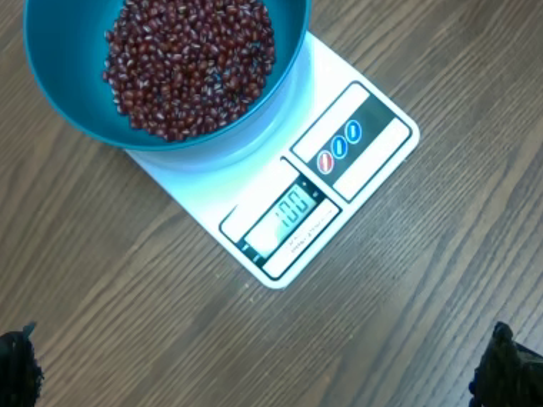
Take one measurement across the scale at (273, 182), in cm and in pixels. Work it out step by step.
True size ≈ 15.2 cm
Edges: (202, 224), (352, 68)
Apparent size = √((352 - 202)² + (224 - 68)²) = 216 px
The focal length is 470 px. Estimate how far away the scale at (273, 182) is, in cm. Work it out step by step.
Depth = focal length · true size / apparent size = 470 · 15.2 / 216 = 33.1 cm
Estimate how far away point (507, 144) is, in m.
0.325
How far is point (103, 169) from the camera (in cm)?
36.0
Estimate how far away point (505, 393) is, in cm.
8.8
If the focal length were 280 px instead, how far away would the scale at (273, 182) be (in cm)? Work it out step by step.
Depth = focal length · true size / apparent size = 280 · 15.2 / 216 = 19.7 cm
